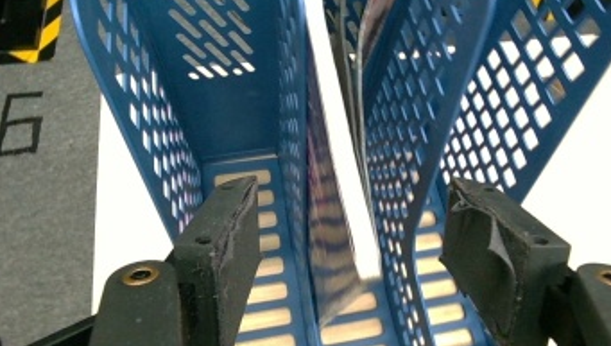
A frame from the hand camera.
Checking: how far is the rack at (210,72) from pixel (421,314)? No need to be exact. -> Roughly 244 millimeters.
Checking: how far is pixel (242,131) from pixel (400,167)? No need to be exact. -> Roughly 163 millimeters.
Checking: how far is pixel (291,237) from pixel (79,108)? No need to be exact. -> Roughly 1052 millimeters.
